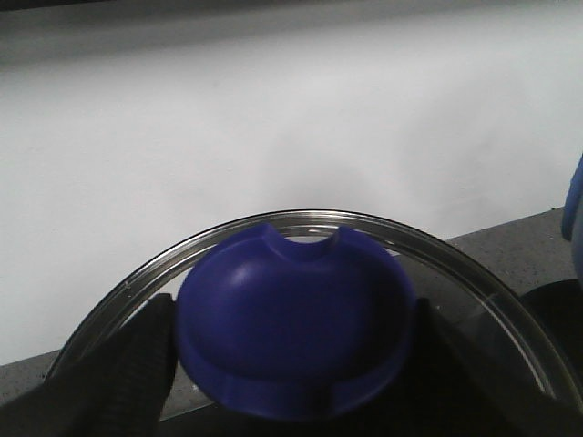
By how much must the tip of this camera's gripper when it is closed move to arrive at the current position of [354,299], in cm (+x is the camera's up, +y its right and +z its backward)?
(0.7, 1.7, -0.4)

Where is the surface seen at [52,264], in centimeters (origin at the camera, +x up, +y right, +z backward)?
(-5.1, -19.2, -36.3)

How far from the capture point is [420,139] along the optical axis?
0.430 metres

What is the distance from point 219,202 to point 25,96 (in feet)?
0.531

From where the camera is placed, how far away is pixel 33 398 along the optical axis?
0.068 metres

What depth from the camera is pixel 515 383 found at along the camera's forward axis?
77 millimetres

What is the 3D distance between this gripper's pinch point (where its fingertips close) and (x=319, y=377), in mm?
14

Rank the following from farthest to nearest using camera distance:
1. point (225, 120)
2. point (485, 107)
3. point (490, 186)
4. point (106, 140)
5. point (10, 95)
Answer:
point (490, 186) → point (485, 107) → point (225, 120) → point (106, 140) → point (10, 95)

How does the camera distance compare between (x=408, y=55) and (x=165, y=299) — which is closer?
(x=165, y=299)

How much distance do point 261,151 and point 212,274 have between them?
25.8 cm

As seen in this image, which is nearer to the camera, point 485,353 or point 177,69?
point 485,353

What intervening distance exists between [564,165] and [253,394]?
1.809ft

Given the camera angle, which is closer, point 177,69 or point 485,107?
point 177,69

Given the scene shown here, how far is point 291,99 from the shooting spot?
1.170 ft

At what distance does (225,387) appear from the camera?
9.9 centimetres

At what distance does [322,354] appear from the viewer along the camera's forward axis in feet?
0.365

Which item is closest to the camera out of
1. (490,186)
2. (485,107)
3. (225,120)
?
(225,120)

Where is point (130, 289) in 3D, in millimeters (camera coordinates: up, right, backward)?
(-35, -65, -181)

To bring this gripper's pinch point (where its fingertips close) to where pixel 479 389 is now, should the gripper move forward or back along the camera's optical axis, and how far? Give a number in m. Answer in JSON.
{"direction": "back", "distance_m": 0.042}

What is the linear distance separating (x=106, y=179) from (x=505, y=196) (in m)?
0.431

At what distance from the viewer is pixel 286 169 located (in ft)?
1.294

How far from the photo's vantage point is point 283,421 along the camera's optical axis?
0.094 meters

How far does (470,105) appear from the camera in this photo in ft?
1.402

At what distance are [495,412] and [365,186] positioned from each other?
0.377 meters

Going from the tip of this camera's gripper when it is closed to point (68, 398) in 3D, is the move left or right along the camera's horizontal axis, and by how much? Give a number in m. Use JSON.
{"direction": "left", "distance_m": 0.033}

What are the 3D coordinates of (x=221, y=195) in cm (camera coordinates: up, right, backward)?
(0.5, -6.0, -38.4)
